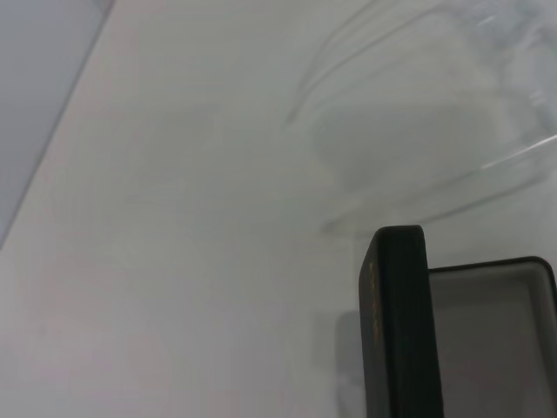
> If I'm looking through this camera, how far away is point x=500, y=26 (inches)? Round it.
That's 13 inches.
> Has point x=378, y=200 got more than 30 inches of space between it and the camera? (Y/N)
N
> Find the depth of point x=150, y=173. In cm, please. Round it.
It's roughly 39 centimetres from the lens.
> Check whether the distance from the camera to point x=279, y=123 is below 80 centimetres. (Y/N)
Y
